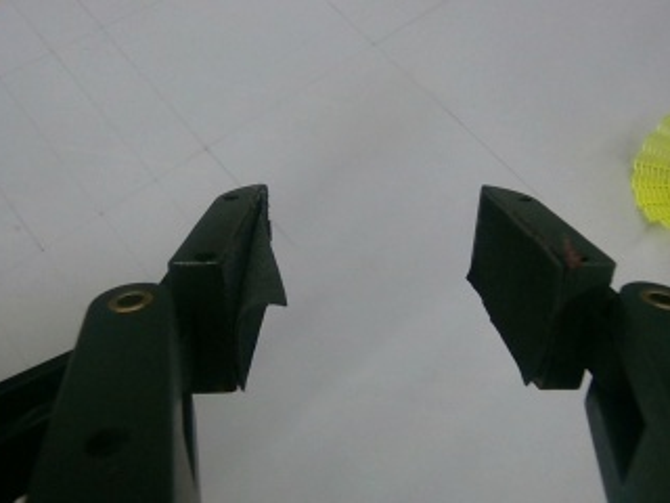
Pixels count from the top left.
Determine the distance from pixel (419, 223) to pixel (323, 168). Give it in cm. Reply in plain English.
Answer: Pixel (419, 223) and pixel (323, 168) are 5.8cm apart.
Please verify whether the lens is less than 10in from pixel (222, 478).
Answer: yes
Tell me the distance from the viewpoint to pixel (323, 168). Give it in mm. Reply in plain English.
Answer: In this image, the depth of pixel (323, 168) is roughly 240mm.
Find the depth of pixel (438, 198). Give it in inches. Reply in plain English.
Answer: Pixel (438, 198) is at a depth of 9.4in.
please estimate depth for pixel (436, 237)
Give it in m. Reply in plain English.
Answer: The camera is separated from pixel (436, 237) by 0.230m.
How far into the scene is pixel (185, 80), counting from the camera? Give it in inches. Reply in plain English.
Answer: Relative to the camera, pixel (185, 80) sits at a depth of 10.0in.
